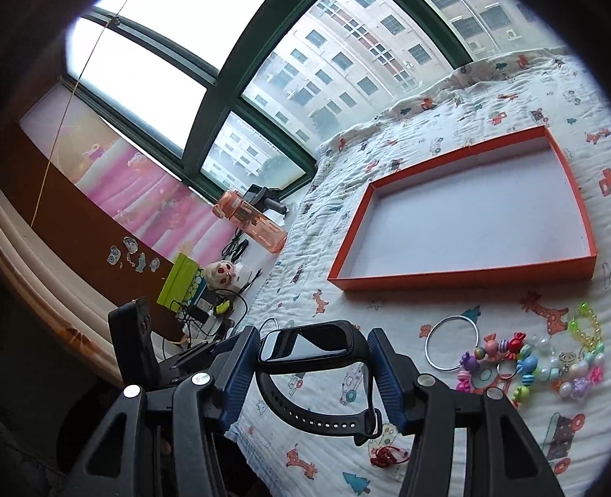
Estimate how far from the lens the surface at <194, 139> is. 93.4 centimeters
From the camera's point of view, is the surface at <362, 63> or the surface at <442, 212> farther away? the surface at <362, 63>
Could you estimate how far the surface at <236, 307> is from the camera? 66.7 centimeters
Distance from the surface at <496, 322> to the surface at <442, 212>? 15.6 centimeters
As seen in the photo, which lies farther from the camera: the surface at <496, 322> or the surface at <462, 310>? the surface at <462, 310>
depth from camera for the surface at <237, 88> 64.8 centimeters
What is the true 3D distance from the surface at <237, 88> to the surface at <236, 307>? 68.5 centimeters
